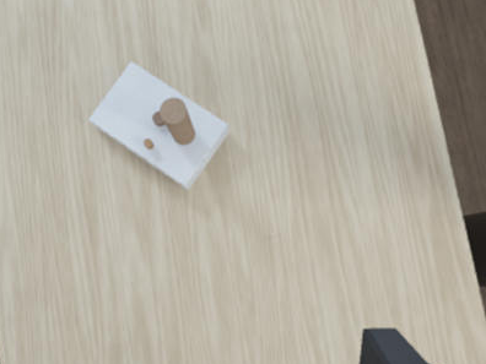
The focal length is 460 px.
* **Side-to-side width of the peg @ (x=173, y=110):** 21 mm
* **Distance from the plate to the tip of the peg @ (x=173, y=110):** 66 mm
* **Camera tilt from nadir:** 10°
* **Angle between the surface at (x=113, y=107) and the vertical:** 90°
